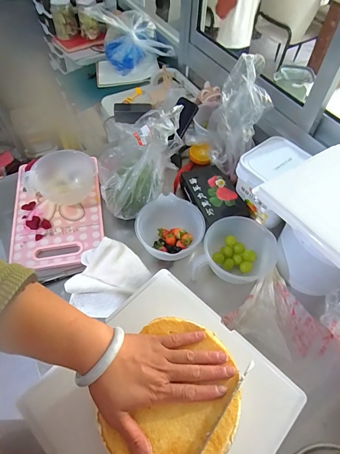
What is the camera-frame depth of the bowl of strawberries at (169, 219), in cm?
73.2
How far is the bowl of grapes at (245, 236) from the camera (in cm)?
68.9
